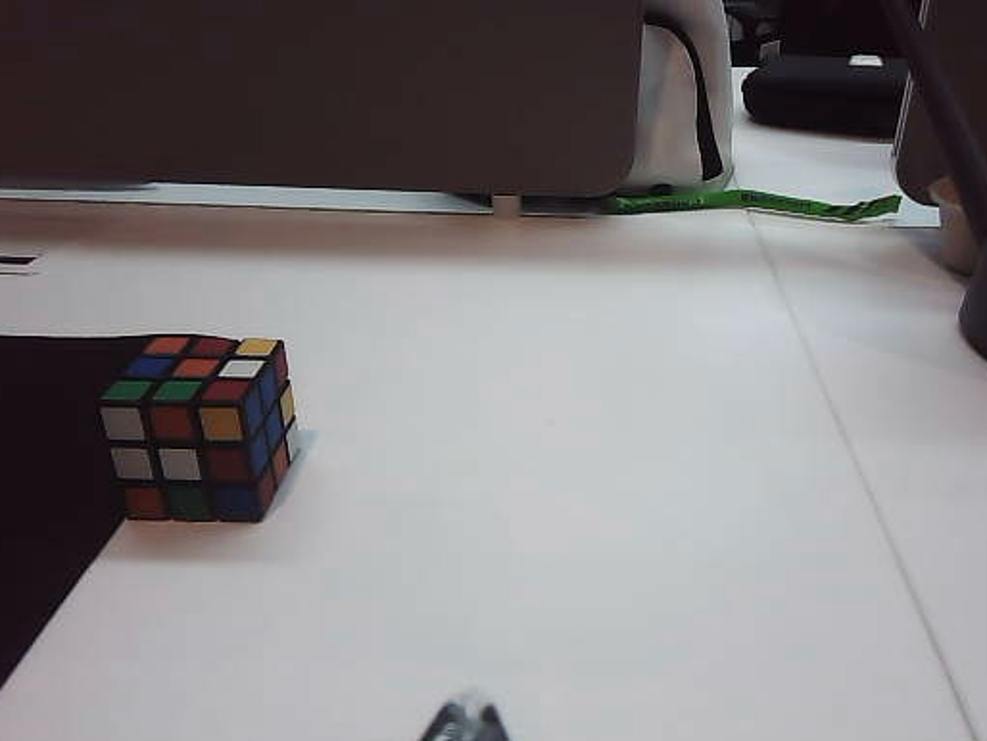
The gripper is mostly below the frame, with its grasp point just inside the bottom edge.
(1) How much left-right adjustment before the fingers are lined up with the cube at (200,429)? (in millimetres)
Solution: Estimate: 134 mm to the left.
(2) How far ahead along the tool axis is the cube at (200,429) from the TCP? (in millimetres)
Solution: Estimated 217 mm.
